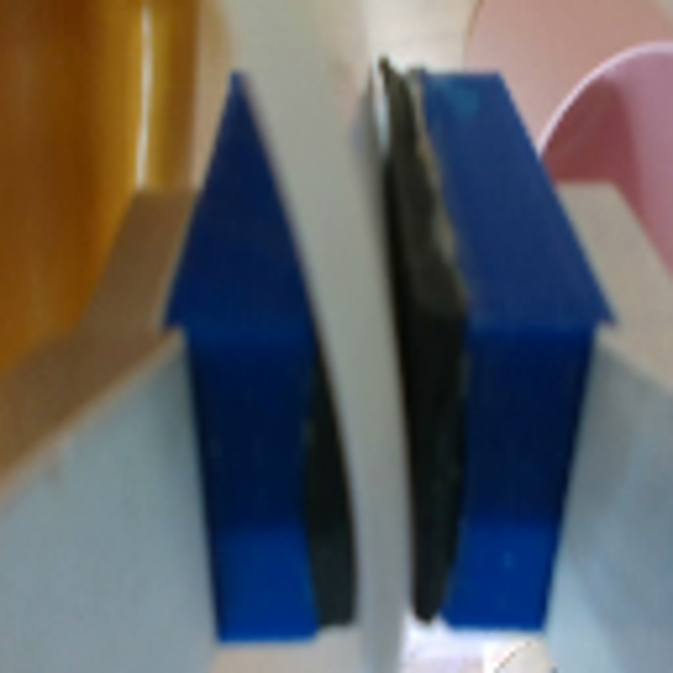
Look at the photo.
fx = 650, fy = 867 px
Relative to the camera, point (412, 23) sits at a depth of 10.8 inches.
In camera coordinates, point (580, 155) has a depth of 11.4 inches.
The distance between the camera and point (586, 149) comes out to 11.3 inches.
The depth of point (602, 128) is 11.2 inches.
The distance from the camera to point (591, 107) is 11.0 inches.
